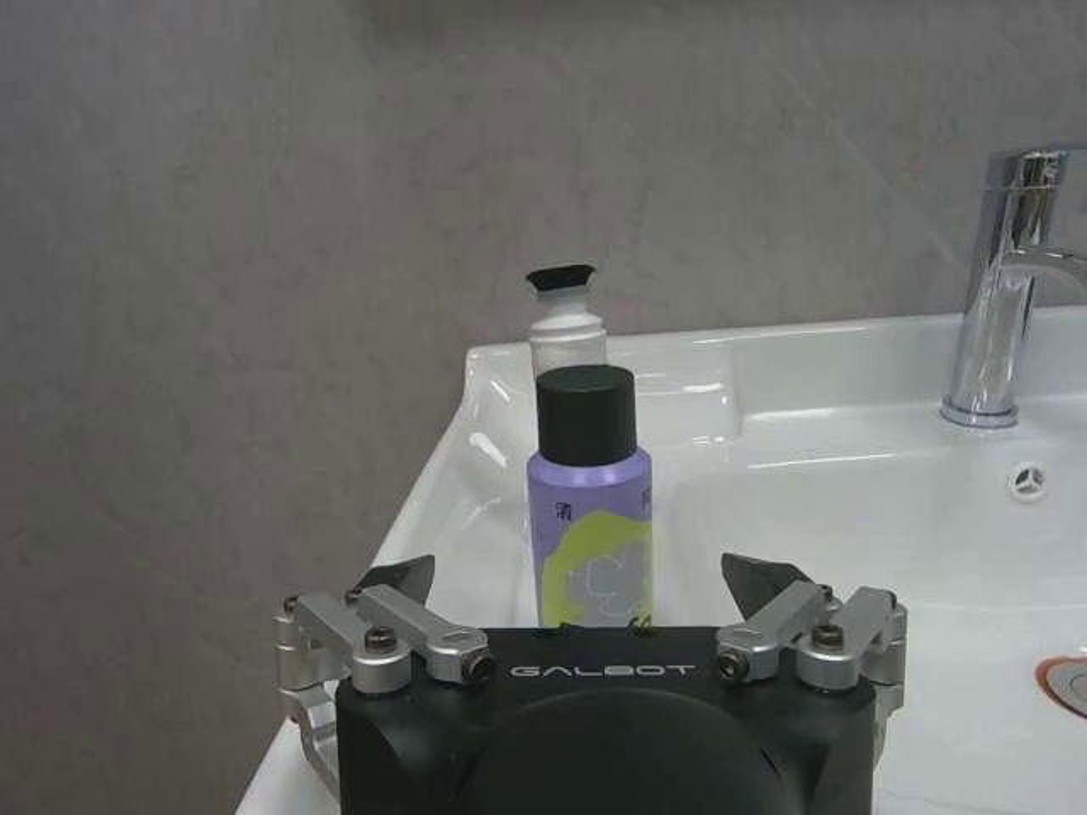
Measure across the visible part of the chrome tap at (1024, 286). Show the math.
Real size: about 18.5 cm
Endpoints: (998, 426), (1052, 146)
Size in the image = sqrt((1052 - 998)^2 + (426 - 146)^2) = 285 px
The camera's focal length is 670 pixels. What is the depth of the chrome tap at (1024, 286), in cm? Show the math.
Depth = focal length * real size / size in the image = 670 * 18.5 / 285 = 43.5 cm
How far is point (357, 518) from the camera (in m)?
0.620
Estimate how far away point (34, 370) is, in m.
0.578
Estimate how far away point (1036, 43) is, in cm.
47.6
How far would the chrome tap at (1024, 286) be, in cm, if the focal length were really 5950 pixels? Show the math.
Depth = focal length * real size / size in the image = 5950 * 18.5 / 285 = 386.2 cm
